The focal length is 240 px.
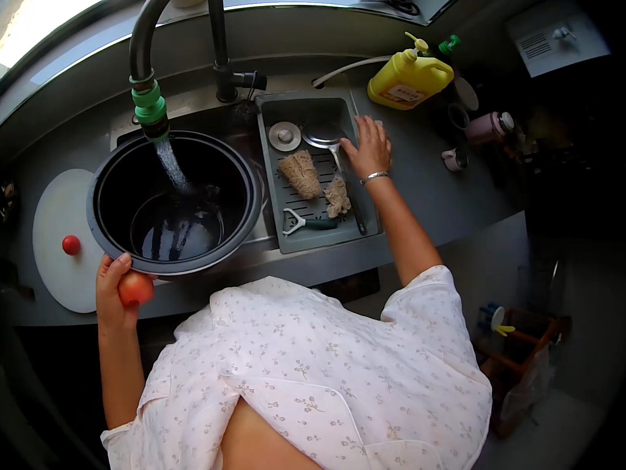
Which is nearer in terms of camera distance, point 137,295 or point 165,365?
point 165,365

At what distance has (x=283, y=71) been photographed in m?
0.506

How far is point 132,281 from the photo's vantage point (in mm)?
244

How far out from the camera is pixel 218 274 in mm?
561

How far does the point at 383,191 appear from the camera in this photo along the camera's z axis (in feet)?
1.376

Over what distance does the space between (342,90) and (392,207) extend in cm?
37.4

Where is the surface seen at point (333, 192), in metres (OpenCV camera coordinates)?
(0.053, -0.110, 0.625)

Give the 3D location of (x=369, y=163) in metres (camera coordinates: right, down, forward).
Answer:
(0.108, -0.134, 0.434)

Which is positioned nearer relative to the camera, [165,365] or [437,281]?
[165,365]

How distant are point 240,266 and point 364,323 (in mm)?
405

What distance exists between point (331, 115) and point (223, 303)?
63.4 cm

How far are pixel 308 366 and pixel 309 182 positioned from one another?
461mm

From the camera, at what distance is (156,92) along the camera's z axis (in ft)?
0.629

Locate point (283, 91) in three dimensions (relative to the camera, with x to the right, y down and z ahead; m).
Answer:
(-0.066, -0.359, 0.527)

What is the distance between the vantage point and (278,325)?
0.246 m

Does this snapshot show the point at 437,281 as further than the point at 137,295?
Yes

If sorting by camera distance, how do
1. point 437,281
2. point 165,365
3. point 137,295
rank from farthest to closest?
point 437,281
point 137,295
point 165,365

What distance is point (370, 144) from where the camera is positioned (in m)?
0.440

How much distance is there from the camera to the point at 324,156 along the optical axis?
0.631m

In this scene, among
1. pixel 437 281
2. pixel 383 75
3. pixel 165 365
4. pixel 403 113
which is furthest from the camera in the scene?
pixel 403 113

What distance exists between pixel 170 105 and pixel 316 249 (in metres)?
0.510

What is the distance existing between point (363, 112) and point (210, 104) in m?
0.398

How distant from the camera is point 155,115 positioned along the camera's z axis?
214 millimetres
